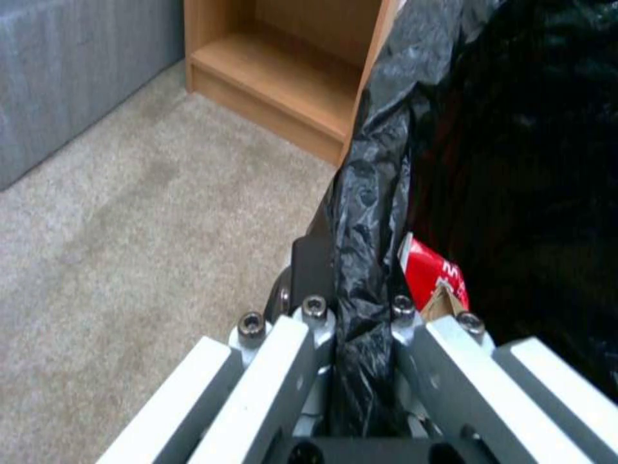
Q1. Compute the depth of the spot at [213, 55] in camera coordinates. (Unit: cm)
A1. 70.1 centimeters from the camera.

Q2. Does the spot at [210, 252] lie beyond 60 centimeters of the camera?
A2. No

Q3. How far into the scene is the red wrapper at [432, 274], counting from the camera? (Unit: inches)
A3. Somewhere near 10.2 inches.

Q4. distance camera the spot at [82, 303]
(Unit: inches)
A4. About 15.9 inches from the camera.

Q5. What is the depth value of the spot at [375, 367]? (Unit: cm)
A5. Around 9.1 centimeters.

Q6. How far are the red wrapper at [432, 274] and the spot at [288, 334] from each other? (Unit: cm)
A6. About 20.5 centimeters.

